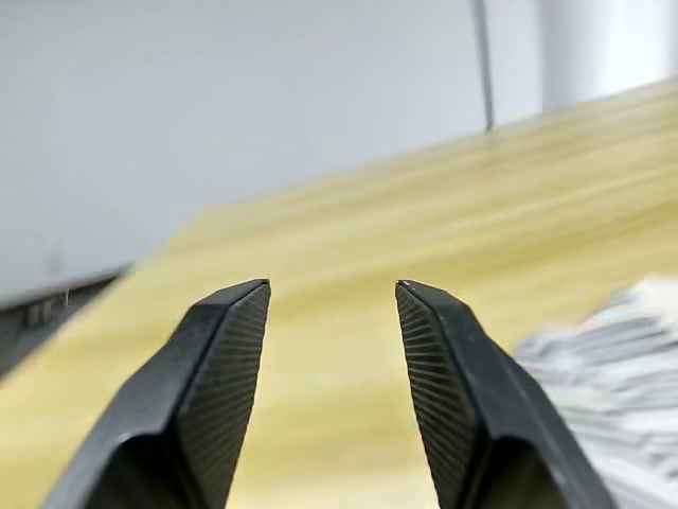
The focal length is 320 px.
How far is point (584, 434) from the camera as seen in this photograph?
0.562ft

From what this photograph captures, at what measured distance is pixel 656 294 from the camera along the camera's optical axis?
0.789ft

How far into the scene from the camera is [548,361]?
216mm

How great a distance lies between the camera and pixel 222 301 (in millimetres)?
76

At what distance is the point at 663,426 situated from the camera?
6.35 inches

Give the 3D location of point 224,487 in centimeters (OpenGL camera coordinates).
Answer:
(-2.5, -4.6, -6.9)

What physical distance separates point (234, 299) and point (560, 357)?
0.23 m

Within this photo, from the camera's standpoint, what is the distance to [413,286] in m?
0.09

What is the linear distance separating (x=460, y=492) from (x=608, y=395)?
0.19m

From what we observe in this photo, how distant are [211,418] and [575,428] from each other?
19.7cm

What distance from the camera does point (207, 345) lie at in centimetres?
6.4

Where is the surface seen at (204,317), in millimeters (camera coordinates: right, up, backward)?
(-30, -10, -71)

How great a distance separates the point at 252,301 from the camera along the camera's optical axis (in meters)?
0.09

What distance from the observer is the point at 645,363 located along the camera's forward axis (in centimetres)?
19.2

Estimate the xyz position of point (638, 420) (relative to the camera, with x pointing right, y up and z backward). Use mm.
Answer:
(158, -78, -168)
